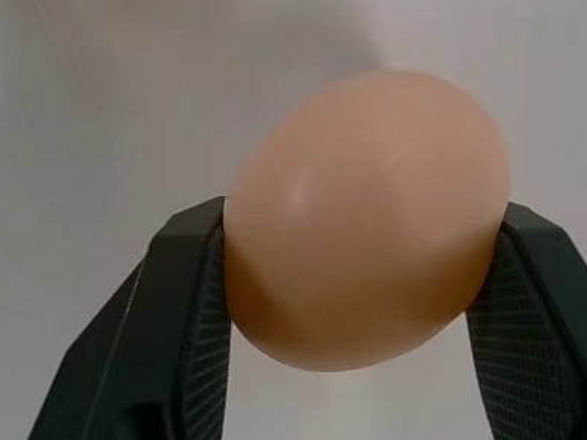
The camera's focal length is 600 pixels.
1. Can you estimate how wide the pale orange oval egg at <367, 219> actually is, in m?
0.037
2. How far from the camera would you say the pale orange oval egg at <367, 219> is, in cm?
7.4
